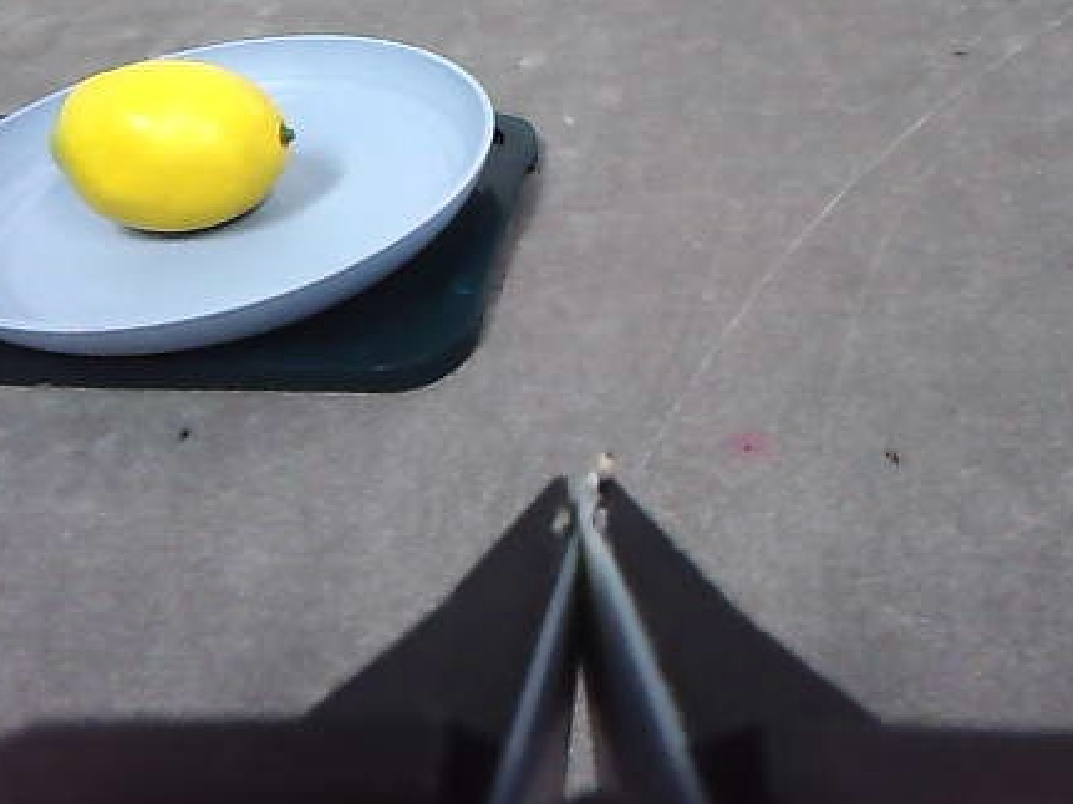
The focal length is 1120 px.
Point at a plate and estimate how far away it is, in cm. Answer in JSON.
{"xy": [1, 245], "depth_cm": 38.7}
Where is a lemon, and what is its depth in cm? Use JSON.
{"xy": [173, 143], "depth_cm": 36.0}
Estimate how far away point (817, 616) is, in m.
0.253
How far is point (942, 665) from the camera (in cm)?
24.1
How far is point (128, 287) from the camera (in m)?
0.367
